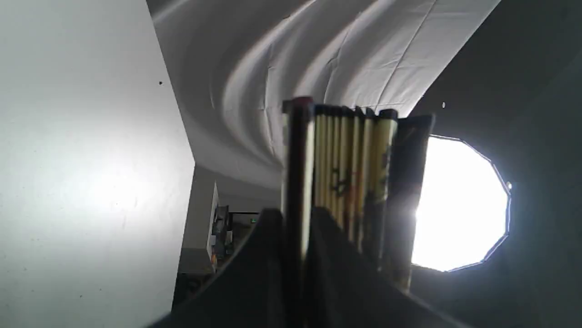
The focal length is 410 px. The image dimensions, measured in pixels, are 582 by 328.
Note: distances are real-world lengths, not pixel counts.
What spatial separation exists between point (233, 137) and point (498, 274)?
9.434 feet

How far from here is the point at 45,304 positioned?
0.251 metres

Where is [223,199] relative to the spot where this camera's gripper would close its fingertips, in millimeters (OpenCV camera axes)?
(-391, 342, 2433)

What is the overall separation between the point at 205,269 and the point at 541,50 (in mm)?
2983

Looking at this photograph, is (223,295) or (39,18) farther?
(39,18)

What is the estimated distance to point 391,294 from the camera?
0.072 meters

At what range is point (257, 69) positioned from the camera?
1.653 metres

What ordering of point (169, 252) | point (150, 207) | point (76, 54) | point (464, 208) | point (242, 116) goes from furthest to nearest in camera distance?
point (464, 208)
point (242, 116)
point (169, 252)
point (150, 207)
point (76, 54)

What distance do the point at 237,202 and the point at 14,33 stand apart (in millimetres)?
2471

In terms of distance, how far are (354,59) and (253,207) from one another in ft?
4.571

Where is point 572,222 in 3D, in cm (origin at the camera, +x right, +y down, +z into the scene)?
(208.2, 60.0, 299.9)

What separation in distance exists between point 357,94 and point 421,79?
0.982 feet

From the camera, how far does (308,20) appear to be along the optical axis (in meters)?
1.485

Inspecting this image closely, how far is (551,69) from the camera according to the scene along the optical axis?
3236 mm

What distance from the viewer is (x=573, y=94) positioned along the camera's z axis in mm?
3074

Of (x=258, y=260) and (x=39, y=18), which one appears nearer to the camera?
(x=258, y=260)

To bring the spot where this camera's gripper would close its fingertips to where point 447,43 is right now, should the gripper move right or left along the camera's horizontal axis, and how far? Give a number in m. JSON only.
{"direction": "right", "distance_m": 0.675}

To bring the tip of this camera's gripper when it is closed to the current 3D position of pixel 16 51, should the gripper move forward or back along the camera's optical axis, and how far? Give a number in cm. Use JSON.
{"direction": "forward", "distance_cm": 8.5}

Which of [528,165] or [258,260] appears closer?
[258,260]

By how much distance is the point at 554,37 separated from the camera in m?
3.145

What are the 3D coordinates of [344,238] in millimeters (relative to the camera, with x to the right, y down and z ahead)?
(14, 23, 97)

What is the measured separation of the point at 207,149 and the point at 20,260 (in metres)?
1.899

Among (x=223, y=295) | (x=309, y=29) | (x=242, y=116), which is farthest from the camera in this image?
(x=242, y=116)

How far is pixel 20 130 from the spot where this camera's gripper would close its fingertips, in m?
0.172

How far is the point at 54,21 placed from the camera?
243 millimetres

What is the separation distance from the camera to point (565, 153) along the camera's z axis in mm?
3088

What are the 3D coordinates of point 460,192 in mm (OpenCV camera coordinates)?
(1266, 384, 2996)
